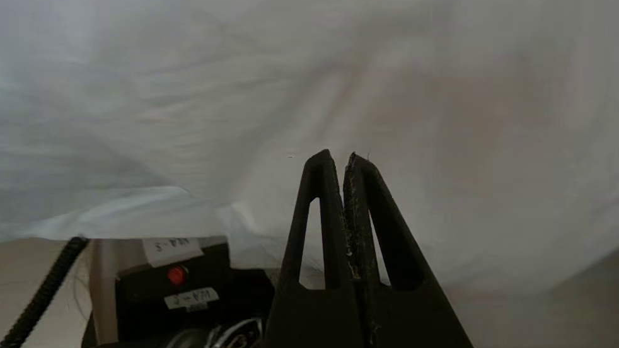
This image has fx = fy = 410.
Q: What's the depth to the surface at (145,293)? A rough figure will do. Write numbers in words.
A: seventy-two centimetres
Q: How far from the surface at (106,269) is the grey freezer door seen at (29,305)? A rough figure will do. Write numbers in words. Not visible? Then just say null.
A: null
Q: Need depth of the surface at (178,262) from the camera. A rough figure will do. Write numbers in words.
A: sixty-nine centimetres
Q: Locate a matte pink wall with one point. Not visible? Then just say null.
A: null
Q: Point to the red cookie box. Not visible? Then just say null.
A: null
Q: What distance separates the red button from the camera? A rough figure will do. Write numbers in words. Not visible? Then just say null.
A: seventy centimetres
